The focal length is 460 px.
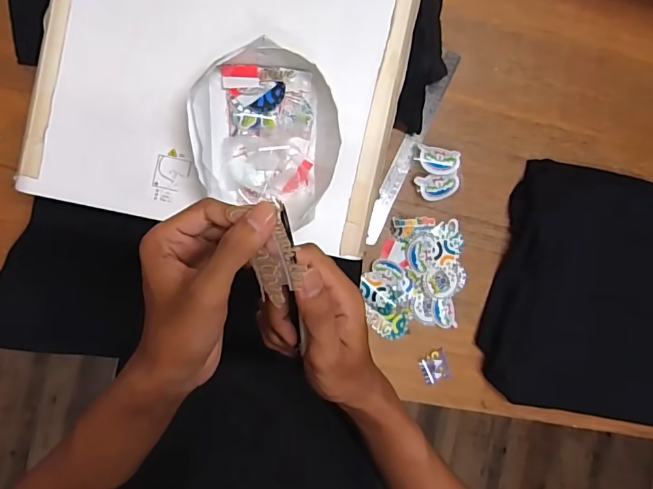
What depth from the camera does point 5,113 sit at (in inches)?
24.69

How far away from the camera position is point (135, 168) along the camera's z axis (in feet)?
1.653

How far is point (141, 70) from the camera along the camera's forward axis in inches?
19.60

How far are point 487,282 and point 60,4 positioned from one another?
0.691 m

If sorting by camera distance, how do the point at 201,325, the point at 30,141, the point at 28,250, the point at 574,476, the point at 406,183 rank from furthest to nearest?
the point at 574,476
the point at 406,183
the point at 28,250
the point at 30,141
the point at 201,325

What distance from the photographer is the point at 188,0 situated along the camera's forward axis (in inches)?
19.78

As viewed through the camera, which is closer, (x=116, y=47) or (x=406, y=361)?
(x=116, y=47)

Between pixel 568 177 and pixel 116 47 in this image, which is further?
pixel 568 177

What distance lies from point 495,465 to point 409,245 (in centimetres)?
128.8

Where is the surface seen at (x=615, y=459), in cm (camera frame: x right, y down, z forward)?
(103.3, 77.4, 175.0)

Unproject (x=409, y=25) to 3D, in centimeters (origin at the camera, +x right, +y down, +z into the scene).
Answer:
(9.7, -26.1, 56.1)

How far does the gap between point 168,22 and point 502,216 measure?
1.841 feet

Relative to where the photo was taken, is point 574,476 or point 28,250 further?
point 574,476

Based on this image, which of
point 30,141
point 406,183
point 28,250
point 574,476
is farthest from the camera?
point 574,476

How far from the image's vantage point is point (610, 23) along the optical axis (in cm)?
78.3

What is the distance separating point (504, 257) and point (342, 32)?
435mm

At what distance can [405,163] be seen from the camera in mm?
727

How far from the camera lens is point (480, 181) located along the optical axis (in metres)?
0.761

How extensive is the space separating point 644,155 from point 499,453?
1.223 m

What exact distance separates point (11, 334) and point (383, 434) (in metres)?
0.528

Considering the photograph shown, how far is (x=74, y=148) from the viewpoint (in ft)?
1.617

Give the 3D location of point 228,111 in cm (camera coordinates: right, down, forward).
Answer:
(-10.9, -14.9, 51.0)

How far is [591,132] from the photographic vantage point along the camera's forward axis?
2.608 ft
